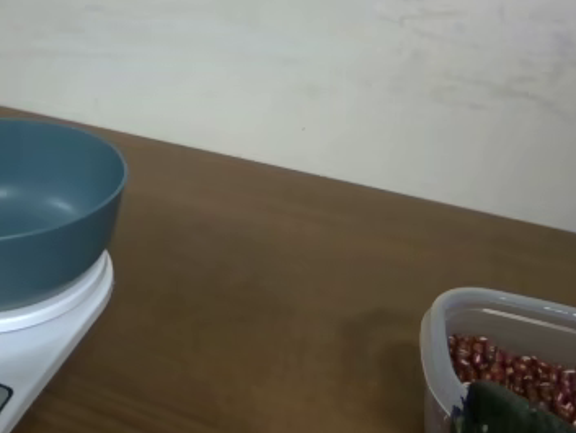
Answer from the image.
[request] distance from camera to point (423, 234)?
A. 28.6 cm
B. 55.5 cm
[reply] B.
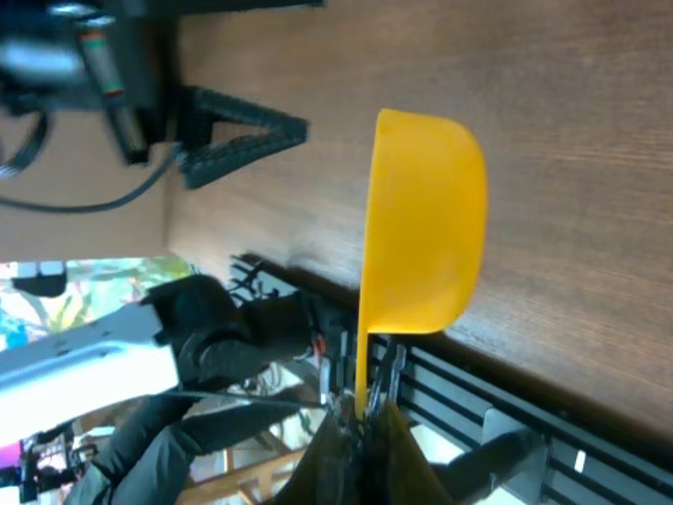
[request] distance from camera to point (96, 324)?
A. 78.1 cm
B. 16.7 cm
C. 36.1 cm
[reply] C.
